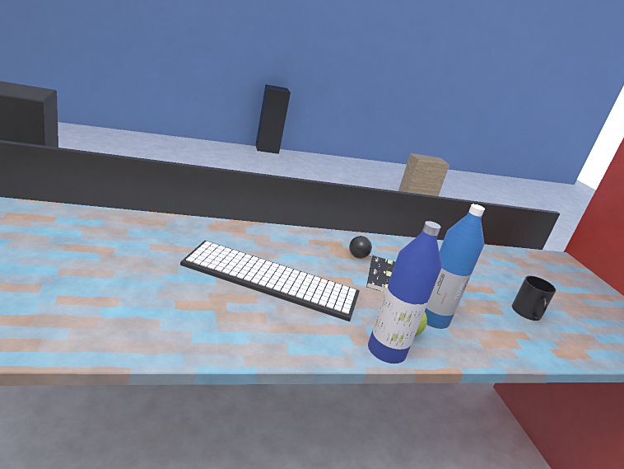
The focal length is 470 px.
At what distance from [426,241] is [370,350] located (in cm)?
28.3

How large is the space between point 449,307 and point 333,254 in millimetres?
384

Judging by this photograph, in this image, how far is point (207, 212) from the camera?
1.532 m

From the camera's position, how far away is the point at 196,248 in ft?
3.942

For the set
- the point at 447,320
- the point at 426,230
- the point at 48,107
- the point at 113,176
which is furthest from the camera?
the point at 48,107

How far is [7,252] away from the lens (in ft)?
3.422

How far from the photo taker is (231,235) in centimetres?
133.3

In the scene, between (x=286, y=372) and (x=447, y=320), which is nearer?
(x=286, y=372)

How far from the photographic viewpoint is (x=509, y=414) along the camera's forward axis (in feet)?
6.472

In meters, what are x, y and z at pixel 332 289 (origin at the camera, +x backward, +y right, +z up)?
(-1.165, 0.051, -0.138)

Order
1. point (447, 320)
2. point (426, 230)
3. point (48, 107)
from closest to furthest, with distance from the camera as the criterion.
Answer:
point (426, 230) → point (447, 320) → point (48, 107)

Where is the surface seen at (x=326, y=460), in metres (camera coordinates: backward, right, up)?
(-1.584, 0.049, -0.770)

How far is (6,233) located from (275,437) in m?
1.059

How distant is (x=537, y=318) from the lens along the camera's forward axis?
1.237m

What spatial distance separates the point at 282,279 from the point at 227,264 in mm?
143

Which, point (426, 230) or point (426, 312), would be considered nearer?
point (426, 230)

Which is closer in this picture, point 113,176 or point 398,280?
point 398,280

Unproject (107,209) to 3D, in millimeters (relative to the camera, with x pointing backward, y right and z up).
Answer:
(-1311, -573, 69)

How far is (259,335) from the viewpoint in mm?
976

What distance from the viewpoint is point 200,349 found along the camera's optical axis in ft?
2.963

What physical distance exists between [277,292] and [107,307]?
369 mm

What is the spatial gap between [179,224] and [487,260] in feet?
3.282

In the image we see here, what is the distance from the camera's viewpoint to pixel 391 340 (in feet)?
3.146
